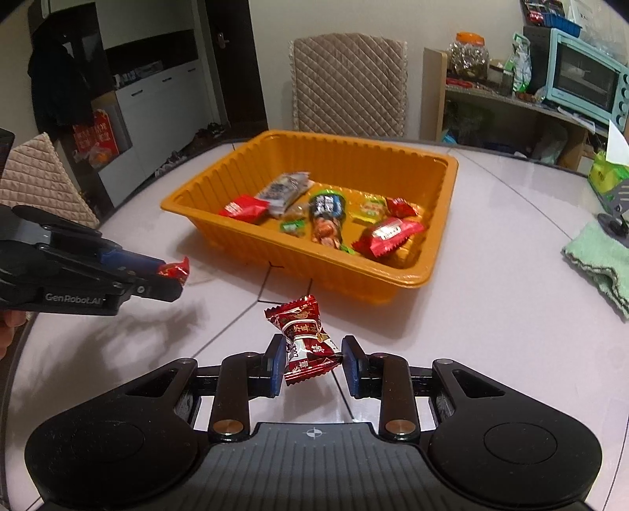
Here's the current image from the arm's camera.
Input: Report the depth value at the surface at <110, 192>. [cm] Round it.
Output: 173
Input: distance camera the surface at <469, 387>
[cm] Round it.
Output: 7
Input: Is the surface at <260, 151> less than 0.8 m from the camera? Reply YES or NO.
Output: YES
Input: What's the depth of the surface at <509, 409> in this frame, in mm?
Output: 55
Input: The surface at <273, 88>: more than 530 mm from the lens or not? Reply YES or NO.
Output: YES
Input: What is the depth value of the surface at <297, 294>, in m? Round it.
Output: 0.27
